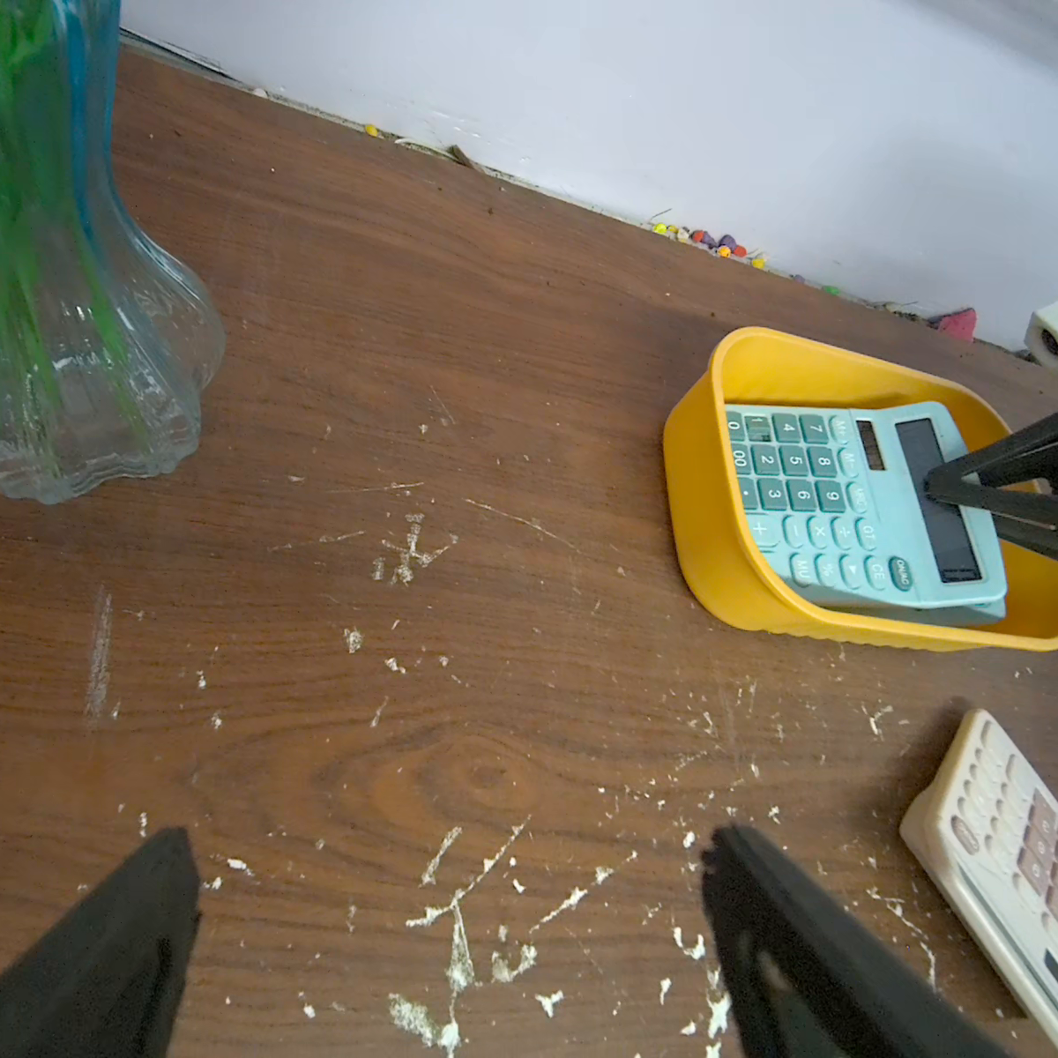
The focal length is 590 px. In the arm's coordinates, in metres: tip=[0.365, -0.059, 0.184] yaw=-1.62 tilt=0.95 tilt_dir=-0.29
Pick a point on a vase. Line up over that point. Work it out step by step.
Vase: pixel (48, 339)
Where the gripper would land: (312, 837)
Gap right in the picture ~ -0.108 m
Gap up in the picture ~ 0.136 m
Picture right, in the arm's axes = (cos(yaw), sin(yaw)) = (cos(-1.62), sin(-1.62)) = (-0.049, -0.999)
Picture up, in the arm's axes = (-sin(yaw), cos(yaw)) = (0.999, -0.049)
Move = gap right * picture right + gap up * picture up = -0.108 * (-0.049, -0.999) + 0.136 * (0.999, -0.049) = (0.141, 0.101) m
Goal = tip + move = (0.365, -0.059) + (0.141, 0.101) = (0.506, 0.042) m
Distance to move = sqrt(0.141**2 + 0.101**2) = 0.173 m
Lined up before the move (within 0.02 m)? 0.173 >= 0.02, so no
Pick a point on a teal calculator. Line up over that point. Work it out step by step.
Teal calculator: pixel (865, 545)
Where the gripper would land: (312, 837)
Gap right in the picture ~ 0.287 m
Gap up in the picture ~ 0.136 m
Picture right, in the arm's axes = (cos(yaw), sin(yaw)) = (cos(-1.62), sin(-1.62)) = (-0.049, -0.999)
Picture up, in the arm's axes = (-sin(yaw), cos(yaw)) = (0.999, -0.049)
Move = gap right * picture right + gap up * picture up = 0.287 * (-0.049, -0.999) + 0.136 * (0.999, -0.049) = (0.122, -0.293) m
Goal = tip + move = (0.365, -0.059) + (0.122, -0.293) = (0.487, -0.352) m
Distance to move = sqrt(0.122**2 + (-0.293)**2) = 0.317 m
Lined up before the move (within 0.02 m)? 0.317 >= 0.02, so no
